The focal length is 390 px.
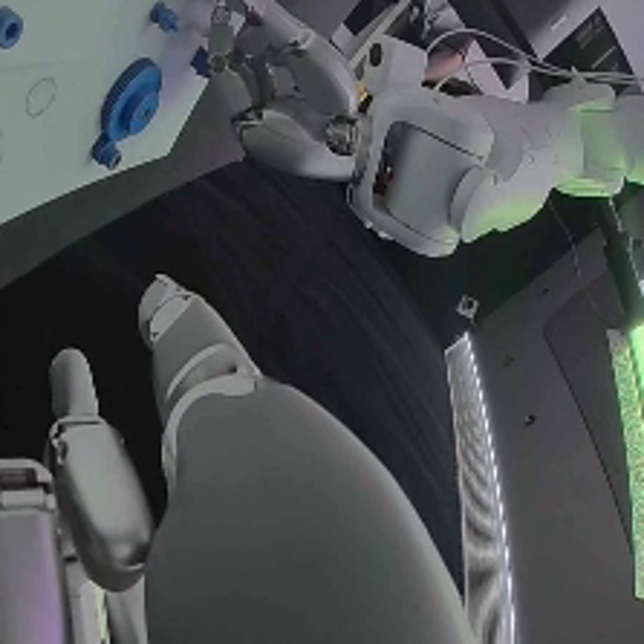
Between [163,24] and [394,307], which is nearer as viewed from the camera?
[163,24]

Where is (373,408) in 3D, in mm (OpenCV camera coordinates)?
(231, 291, 1725)

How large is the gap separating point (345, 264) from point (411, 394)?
66.9 cm

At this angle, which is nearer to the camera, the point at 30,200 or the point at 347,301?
the point at 30,200

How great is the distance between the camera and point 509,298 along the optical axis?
300.5 cm

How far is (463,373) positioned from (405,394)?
96.8 cm

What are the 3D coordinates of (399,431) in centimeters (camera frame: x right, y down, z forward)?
(37.8, 39.4, 185.1)

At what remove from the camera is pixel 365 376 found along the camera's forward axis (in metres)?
1.790

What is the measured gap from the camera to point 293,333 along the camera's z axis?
4.781ft

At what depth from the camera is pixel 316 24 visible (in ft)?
1.879

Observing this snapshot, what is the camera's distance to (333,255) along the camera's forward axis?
2192 mm

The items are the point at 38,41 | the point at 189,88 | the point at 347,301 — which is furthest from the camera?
the point at 347,301

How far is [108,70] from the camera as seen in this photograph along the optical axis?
0.232m

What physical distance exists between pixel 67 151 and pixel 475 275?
302.8 centimetres

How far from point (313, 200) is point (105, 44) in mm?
2231

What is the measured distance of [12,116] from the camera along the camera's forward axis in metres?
0.169

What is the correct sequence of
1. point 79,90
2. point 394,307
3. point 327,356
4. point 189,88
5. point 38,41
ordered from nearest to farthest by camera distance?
point 38,41, point 79,90, point 189,88, point 327,356, point 394,307

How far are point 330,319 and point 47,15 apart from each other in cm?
164.6

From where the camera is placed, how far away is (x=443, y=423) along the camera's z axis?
2418 mm

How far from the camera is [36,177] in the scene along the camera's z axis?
22.6 centimetres

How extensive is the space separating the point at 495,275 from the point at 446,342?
0.553 metres

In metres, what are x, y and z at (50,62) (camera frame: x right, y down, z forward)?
(-0.133, -0.126, 0.169)
